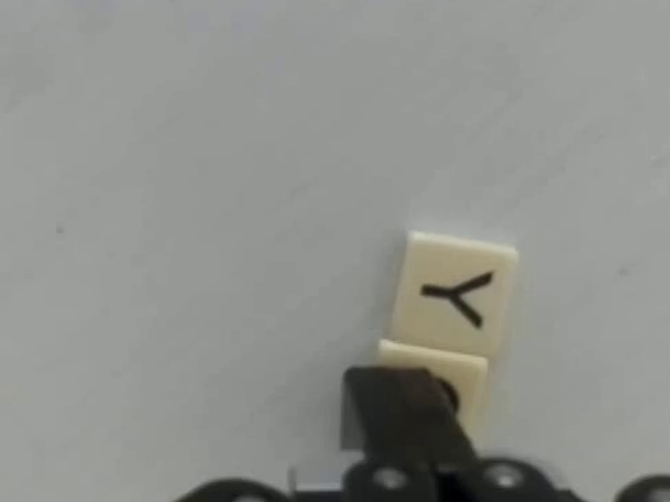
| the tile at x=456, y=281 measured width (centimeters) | 1.8 |
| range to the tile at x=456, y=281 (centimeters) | 16.8 |
